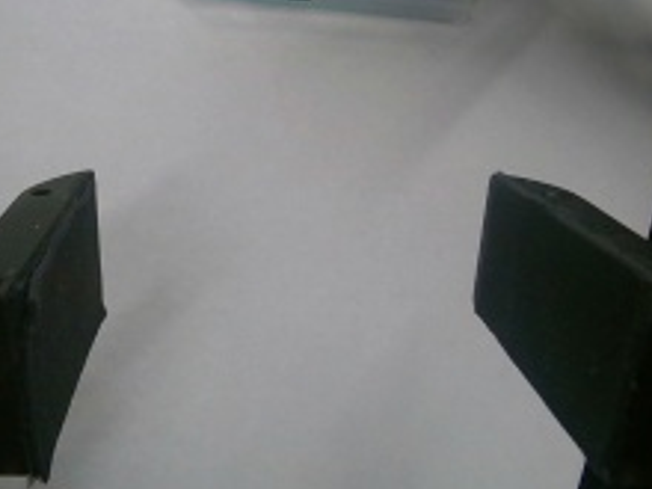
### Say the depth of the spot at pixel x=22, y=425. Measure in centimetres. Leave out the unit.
6.8

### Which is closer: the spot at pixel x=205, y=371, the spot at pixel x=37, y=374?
spot at pixel x=37, y=374

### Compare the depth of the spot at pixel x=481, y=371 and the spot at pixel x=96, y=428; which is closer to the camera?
spot at pixel x=96, y=428

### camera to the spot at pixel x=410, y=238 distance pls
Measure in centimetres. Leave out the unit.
20.9

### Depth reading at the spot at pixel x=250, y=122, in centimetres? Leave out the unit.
19.5

